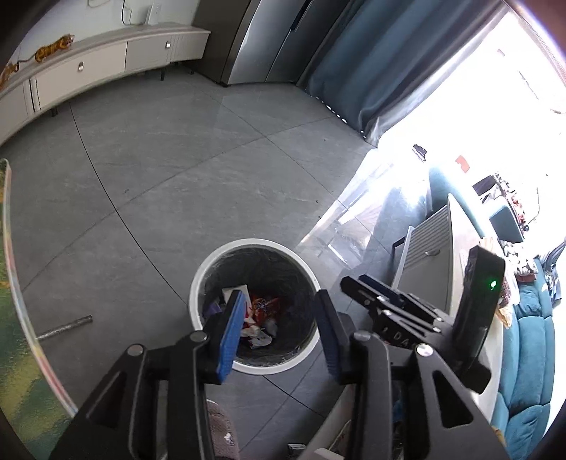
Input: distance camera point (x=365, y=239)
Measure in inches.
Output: It's about 37.8 in away.
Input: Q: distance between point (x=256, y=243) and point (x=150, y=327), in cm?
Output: approx 37.1 cm
